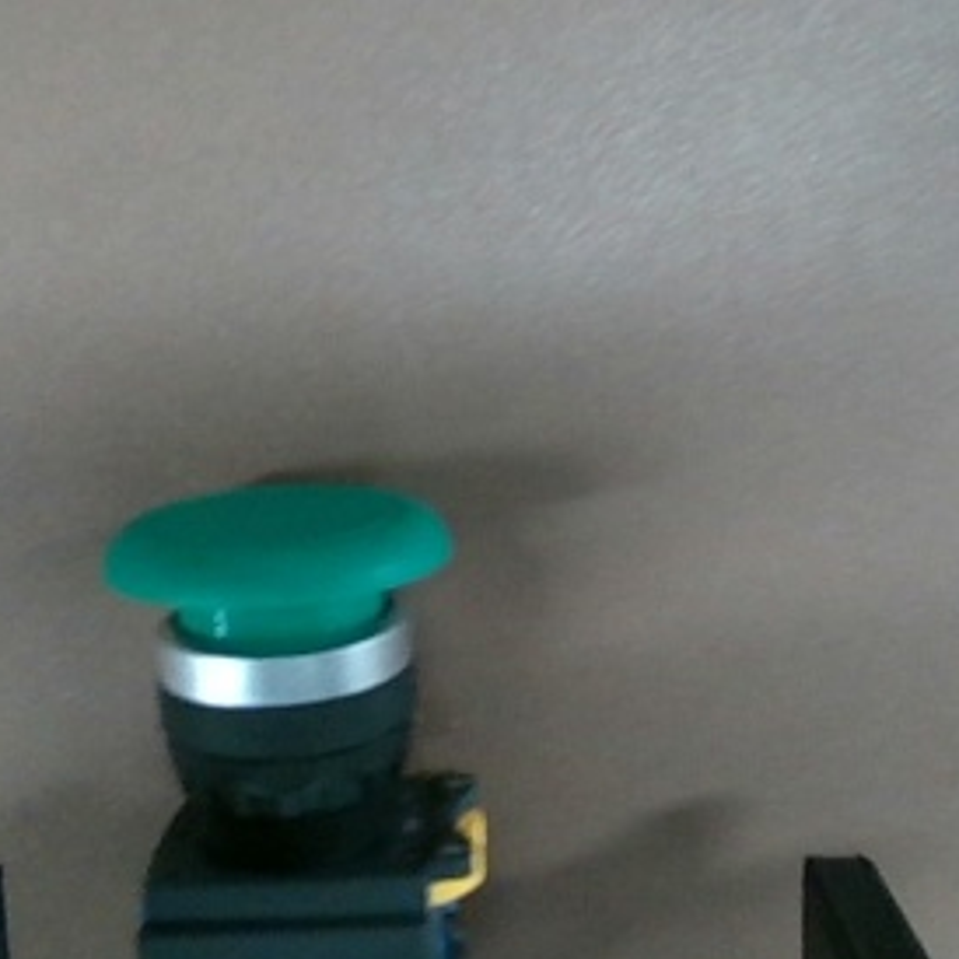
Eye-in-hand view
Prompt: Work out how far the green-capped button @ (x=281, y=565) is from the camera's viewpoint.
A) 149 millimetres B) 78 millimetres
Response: A

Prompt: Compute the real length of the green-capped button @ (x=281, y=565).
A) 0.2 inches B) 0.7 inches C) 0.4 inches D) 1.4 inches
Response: D

